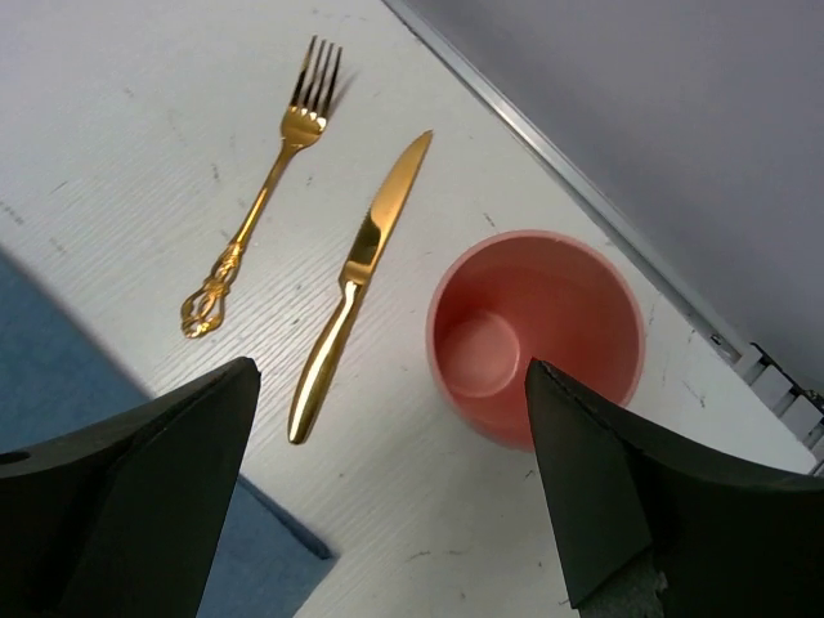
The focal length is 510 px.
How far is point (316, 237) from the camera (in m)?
0.321
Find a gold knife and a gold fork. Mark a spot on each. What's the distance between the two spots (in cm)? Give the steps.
Gold knife: pixel (388, 205), depth ≈ 32.4 cm
Gold fork: pixel (301, 125), depth ≈ 32.8 cm
Offset across the image ≈ 7.8 cm
Depth offset = 32.8 - 32.4 = 0.4 cm
Distance = √(offset across the image² + depth offset²) = √(7.8² + 0.4²) = 7.8 cm
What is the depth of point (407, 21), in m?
0.350
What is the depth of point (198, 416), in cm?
10.9
